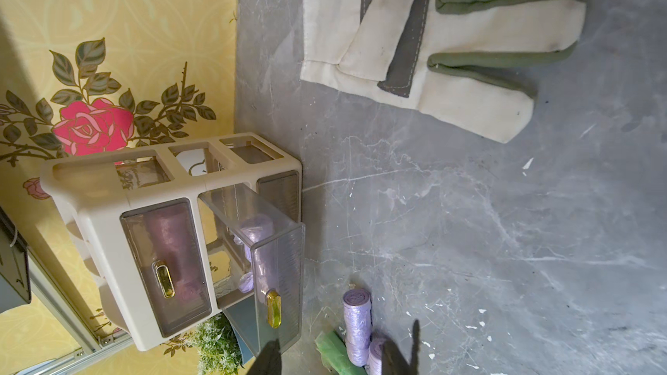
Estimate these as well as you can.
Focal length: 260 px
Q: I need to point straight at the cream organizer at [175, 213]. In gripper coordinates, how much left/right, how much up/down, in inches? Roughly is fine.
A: Left 7 inches, down 2 inches.
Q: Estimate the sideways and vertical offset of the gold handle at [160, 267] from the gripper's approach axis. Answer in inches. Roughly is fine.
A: Left 8 inches, down 4 inches.
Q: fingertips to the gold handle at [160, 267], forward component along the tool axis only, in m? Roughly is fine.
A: 0.19 meters.
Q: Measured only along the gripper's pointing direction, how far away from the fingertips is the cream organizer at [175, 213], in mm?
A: 204 millimeters.
